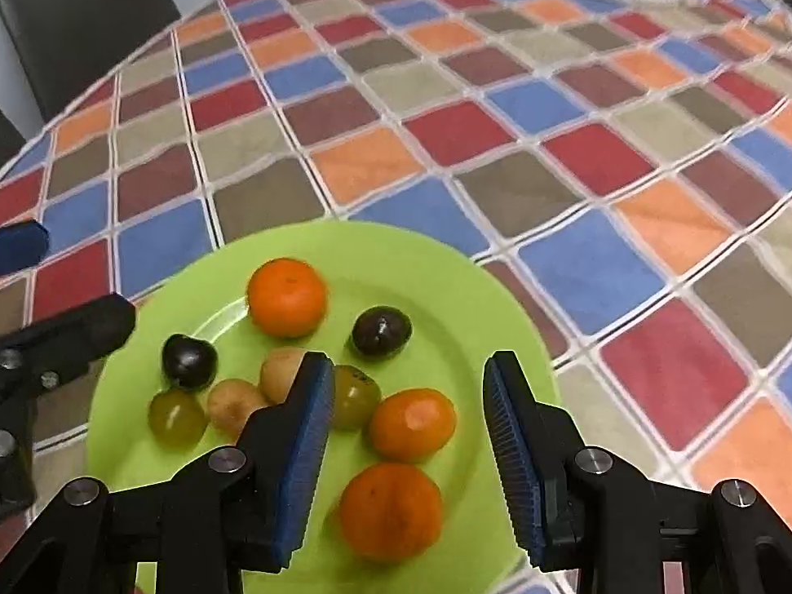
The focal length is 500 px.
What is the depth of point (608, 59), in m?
0.446
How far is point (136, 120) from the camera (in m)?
0.423
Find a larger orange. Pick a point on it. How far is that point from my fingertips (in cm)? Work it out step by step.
Where the fingertips would meet: at (412, 368), depth ≈ 12.9 cm
Larger orange: at (285, 292), depth ≈ 23.3 cm
Forward = object depth − fingertip depth = 23.3 − 12.9 = 10.4 cm
Right of the fingertips ≈ -5.9 cm
Down from the fingertips ≈ -0.7 cm
Straight-line distance = √(forward² + right² + down²) = √(10.4² + (-5.9)² + (-0.7)²) = 12.0 cm
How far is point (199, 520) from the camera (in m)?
0.061
